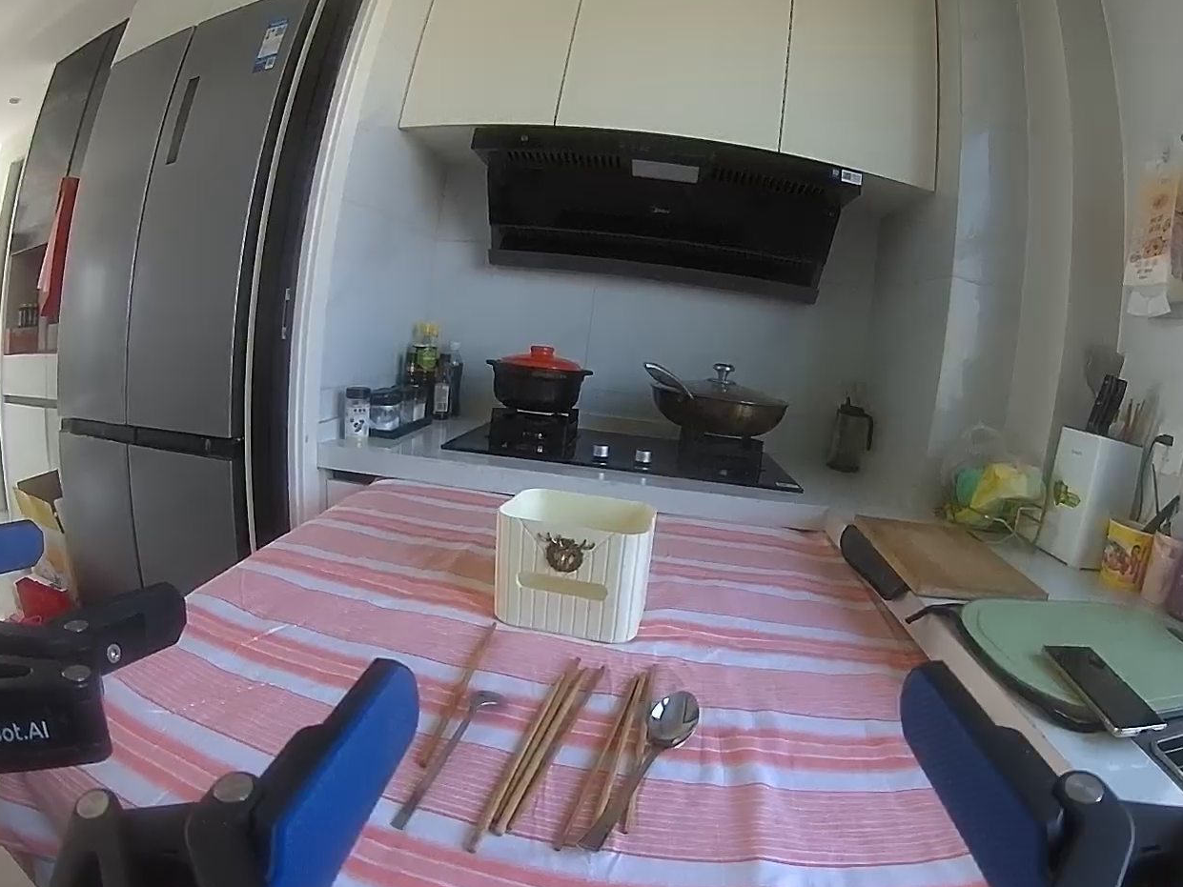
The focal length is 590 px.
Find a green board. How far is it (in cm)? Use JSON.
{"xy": [1141, 648], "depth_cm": 50.9}
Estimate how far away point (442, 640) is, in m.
0.554
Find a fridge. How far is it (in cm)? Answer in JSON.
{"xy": [172, 416], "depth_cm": 97.7}
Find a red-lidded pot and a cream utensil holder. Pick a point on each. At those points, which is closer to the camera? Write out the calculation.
Red-lidded pot: at (537, 382), depth ≈ 126.9 cm
Cream utensil holder: at (574, 558), depth ≈ 58.8 cm
Comparison: 58.8 < 126.9
Closer to the camera: cream utensil holder
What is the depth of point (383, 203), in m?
1.123
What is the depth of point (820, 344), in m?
1.572
